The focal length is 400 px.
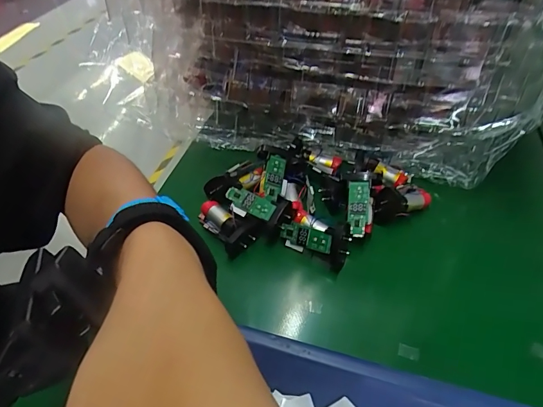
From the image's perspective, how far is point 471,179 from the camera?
13.77 inches

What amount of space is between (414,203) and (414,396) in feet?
0.533

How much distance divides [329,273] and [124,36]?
1.348 feet

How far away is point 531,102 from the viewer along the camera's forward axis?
0.310 metres

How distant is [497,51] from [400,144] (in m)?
0.109

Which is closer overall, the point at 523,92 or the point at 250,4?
the point at 250,4

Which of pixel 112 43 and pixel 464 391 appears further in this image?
pixel 112 43

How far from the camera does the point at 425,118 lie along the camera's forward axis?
33.1cm

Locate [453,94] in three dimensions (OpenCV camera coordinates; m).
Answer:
(0.136, -0.082, 0.305)

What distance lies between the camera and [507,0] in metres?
0.231

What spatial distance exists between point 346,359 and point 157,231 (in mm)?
123

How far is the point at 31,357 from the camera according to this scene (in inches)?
5.90

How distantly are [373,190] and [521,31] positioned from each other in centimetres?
13.4

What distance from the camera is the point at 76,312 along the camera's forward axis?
163 mm

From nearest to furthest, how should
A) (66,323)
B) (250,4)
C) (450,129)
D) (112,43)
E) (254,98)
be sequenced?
(66,323), (250,4), (450,129), (254,98), (112,43)

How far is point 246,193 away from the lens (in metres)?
0.315

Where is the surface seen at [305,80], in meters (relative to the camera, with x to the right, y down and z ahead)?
(0.029, -0.105, 0.342)

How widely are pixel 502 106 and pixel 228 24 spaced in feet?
0.717

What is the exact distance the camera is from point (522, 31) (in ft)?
0.784

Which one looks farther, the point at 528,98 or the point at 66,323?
the point at 528,98

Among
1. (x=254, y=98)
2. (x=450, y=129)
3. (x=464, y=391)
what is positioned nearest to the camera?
(x=464, y=391)

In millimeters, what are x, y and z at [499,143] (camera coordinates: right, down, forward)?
(182, -48, 326)

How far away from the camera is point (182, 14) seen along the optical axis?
1.010 ft
